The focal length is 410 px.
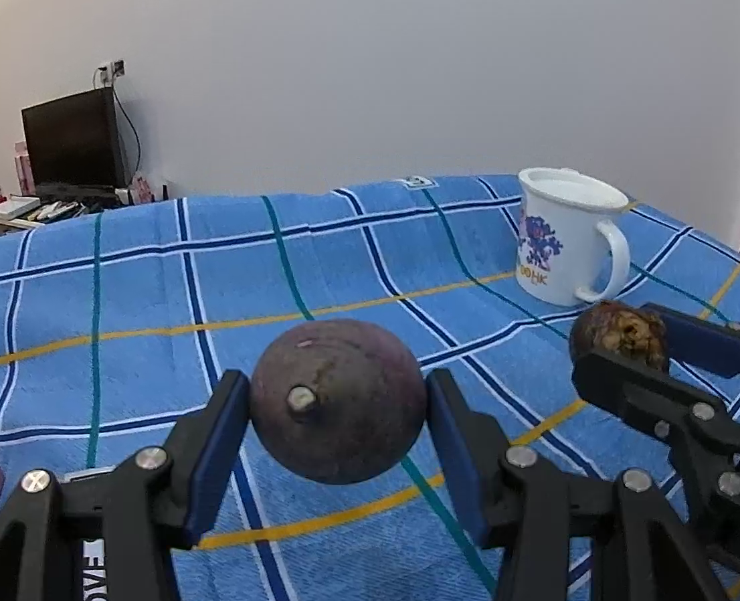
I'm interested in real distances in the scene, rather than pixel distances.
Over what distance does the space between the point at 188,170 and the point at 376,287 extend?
56.20 inches

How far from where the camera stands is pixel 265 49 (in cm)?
115.4

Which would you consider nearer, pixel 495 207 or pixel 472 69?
pixel 495 207

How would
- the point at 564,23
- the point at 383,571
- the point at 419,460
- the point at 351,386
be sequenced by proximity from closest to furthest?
the point at 351,386 < the point at 383,571 < the point at 419,460 < the point at 564,23

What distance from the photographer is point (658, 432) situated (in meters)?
0.09

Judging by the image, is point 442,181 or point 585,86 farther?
point 585,86

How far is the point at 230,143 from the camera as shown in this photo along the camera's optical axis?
1.36 m

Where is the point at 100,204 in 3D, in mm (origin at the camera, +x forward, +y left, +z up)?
(1438, 1149, 399)

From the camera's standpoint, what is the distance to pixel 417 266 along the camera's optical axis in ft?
1.16

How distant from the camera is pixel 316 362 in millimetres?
102

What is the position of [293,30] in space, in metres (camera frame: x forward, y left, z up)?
(1.103, 0.235, 0.875)

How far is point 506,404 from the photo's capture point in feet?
0.73

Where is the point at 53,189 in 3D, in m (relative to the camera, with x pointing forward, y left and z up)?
(1.543, 1.581, 0.536)

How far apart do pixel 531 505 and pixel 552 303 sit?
29.1cm

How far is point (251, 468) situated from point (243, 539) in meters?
0.04

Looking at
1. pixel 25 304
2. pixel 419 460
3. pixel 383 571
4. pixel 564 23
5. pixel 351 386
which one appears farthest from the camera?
pixel 564 23

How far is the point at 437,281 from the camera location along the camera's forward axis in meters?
0.35

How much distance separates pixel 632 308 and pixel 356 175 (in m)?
1.26

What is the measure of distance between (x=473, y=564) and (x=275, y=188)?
4.646 feet

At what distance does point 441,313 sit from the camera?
30.4cm

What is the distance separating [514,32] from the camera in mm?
950

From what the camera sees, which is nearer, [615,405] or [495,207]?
[615,405]

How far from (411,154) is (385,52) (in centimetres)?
33.6
